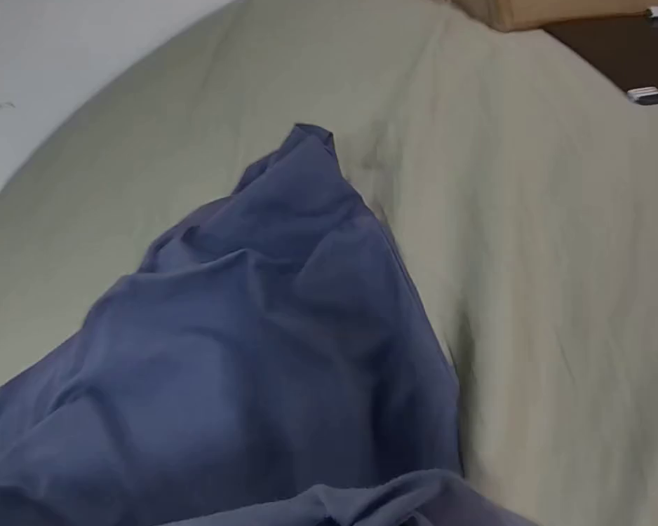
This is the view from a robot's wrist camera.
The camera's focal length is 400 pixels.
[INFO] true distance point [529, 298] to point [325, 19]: 487mm
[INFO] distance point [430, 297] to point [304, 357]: 81mm
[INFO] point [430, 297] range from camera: 228mm
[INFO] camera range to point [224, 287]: 248mm
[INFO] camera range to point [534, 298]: 204mm
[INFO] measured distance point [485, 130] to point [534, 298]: 147mm
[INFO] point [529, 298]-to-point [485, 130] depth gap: 81mm
